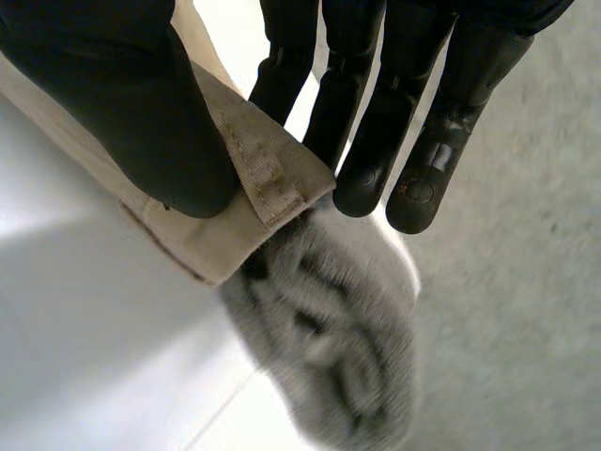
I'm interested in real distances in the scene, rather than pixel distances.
range the spot at pixel (x=501, y=389) to the spot at pixel (x=571, y=171) ... 38.1 cm
estimated depth of the spot at pixel (x=115, y=308) ... 19.0 cm
closer: the spot at pixel (x=476, y=272) or the spot at pixel (x=84, y=296) ... the spot at pixel (x=84, y=296)
the spot at pixel (x=38, y=385) camera range ... 15.3 cm
the spot at pixel (x=571, y=171) distance from lens ... 50.5 cm
depth to the spot at pixel (x=501, y=389) ... 63.2 cm
depth of the spot at pixel (x=229, y=298) ... 24.6 cm
